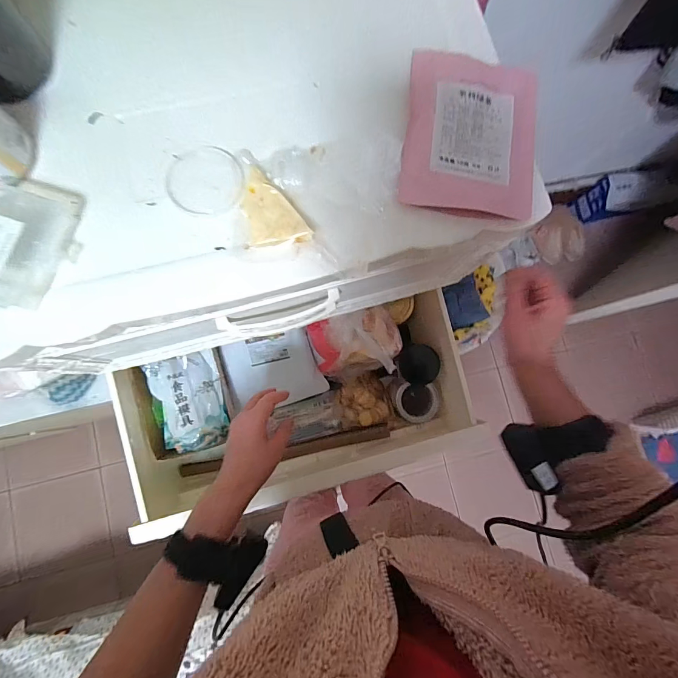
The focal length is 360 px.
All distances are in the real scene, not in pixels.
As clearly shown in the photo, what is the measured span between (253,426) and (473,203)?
13.08 inches

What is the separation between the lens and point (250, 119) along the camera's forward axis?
1.135 feet

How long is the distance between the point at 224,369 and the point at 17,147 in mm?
391

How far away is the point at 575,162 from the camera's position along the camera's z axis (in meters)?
1.17

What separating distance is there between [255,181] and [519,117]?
0.27 m

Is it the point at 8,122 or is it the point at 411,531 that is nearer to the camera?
the point at 8,122

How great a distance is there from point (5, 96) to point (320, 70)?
28.7 centimetres

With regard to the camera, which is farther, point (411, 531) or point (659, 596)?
point (411, 531)

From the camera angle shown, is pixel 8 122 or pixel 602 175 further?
pixel 602 175

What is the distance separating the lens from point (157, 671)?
0.927ft

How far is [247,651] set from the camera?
21.7 centimetres

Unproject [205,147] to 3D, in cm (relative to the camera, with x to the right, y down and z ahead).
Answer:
(-12.7, -18.4, 34.1)

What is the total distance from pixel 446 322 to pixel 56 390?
25.42 inches

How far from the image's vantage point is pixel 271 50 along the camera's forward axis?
0.35 metres

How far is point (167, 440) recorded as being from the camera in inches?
22.86

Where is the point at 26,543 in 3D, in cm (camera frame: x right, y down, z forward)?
(-106.5, 69.6, 121.5)

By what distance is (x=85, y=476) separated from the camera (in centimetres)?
124.1

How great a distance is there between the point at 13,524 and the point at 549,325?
67.11 inches

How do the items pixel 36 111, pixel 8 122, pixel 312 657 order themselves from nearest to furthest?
pixel 312 657 < pixel 8 122 < pixel 36 111

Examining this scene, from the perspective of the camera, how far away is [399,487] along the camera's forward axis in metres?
0.69

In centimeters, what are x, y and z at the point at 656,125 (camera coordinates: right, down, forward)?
(89.0, -59.7, 99.8)

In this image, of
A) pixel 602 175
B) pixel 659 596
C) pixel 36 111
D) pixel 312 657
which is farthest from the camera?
pixel 602 175

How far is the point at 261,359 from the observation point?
615 millimetres
